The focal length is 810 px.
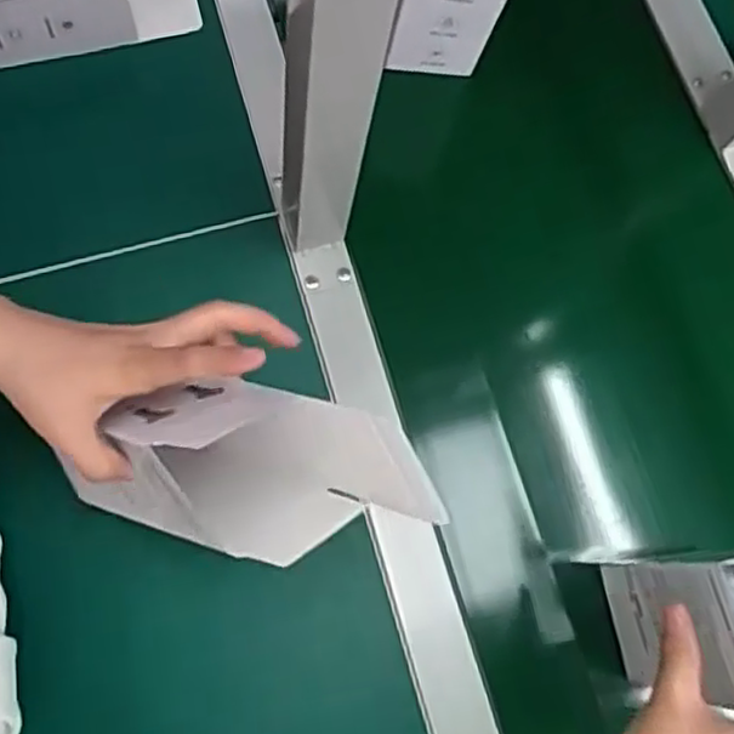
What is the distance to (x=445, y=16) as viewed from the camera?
0.568 metres

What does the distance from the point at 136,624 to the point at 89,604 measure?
3.5 cm

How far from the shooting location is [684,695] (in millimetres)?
415

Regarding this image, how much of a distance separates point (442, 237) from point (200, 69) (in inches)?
16.04

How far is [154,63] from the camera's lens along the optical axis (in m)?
0.614

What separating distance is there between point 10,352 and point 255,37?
0.585 meters

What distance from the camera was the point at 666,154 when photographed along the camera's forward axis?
782 mm

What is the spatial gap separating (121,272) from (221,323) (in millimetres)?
217

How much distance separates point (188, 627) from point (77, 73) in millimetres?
427

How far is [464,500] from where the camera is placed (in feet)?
4.294

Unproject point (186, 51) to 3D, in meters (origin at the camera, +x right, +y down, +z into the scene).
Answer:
(-0.147, -0.255, 0.617)

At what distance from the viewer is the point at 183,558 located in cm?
56.1

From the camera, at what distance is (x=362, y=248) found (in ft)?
3.237

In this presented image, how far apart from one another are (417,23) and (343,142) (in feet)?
0.511

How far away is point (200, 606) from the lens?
0.564 m

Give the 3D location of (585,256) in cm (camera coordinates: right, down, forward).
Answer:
(24.2, -12.8, 92.6)

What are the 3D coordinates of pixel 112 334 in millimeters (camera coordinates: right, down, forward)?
(-126, -17, 387)

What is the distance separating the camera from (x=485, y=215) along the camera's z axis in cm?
91.0
